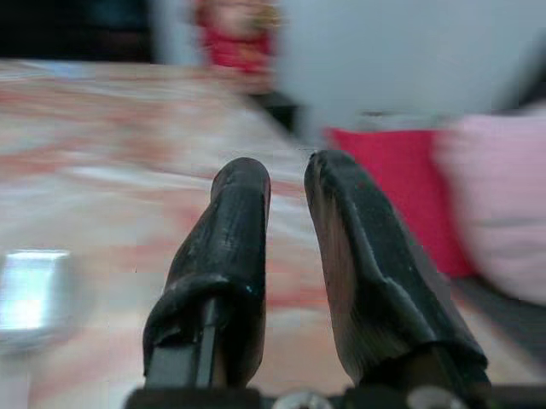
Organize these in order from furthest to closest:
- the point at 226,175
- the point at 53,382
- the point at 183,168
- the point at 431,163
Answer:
1. the point at 431,163
2. the point at 183,168
3. the point at 53,382
4. the point at 226,175

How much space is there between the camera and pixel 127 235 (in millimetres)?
253

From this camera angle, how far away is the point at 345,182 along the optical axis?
0.076m

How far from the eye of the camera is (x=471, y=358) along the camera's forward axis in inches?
2.67

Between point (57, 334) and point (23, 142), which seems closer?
point (57, 334)

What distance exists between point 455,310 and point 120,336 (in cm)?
16.7

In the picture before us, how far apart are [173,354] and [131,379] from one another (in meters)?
0.115

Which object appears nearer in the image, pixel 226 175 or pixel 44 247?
pixel 226 175

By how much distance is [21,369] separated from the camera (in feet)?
0.532

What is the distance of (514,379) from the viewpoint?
0.188m

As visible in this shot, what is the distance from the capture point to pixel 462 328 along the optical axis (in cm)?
7.1

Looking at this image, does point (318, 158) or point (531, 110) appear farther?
point (531, 110)

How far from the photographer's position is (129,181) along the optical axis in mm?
319

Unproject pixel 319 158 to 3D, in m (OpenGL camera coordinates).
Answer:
(0.013, 0.012, -0.094)

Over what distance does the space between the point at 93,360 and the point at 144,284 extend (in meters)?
0.053

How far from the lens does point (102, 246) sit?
239mm

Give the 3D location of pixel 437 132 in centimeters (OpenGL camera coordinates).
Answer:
(40.7, 17.3, -84.8)

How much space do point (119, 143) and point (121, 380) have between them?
0.289 metres

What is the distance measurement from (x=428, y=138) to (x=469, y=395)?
2.887 feet

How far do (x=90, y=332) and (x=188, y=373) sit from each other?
0.468 ft

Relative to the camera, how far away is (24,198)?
0.282m

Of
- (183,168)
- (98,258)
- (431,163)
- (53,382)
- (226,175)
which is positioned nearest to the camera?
(226,175)

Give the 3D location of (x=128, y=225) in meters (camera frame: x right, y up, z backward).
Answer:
(-0.109, -0.017, -0.263)
